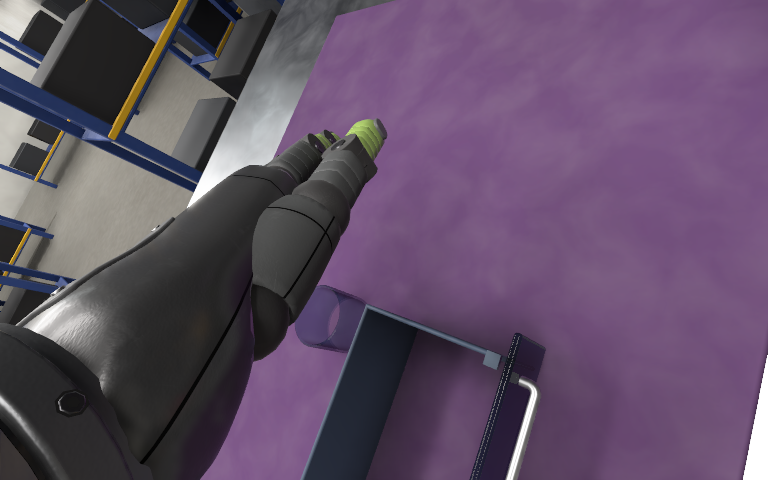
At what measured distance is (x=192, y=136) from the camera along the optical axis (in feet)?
5.846

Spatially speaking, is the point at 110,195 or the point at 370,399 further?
the point at 110,195

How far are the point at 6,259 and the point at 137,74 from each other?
351.4 cm

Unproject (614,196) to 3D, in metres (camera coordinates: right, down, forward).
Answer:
(0.166, -0.031, 0.276)

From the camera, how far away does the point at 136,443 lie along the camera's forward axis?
6.1cm

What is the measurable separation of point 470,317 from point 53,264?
4.456 metres

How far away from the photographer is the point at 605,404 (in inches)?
9.36

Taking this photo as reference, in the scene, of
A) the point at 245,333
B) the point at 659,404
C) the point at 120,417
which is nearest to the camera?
the point at 120,417

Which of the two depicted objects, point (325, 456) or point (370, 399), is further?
point (370, 399)

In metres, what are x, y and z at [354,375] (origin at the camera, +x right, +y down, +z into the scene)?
(-0.021, 0.095, 0.271)

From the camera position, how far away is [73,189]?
398.5cm

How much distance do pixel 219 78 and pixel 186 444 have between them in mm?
2110

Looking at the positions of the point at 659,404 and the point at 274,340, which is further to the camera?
the point at 659,404

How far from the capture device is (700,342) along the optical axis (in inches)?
8.79

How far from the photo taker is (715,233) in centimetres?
23.7

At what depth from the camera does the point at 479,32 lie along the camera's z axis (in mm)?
406

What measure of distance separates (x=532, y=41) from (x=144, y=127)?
390.0 centimetres

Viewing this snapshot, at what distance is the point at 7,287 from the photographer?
4.088 m

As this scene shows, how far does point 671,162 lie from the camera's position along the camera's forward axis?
26.4 centimetres

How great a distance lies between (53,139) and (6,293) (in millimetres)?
1736

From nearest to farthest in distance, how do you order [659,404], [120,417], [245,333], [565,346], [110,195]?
[120,417], [245,333], [659,404], [565,346], [110,195]

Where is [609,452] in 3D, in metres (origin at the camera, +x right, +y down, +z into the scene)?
(0.134, 0.126, 0.229)

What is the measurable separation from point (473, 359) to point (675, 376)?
123mm
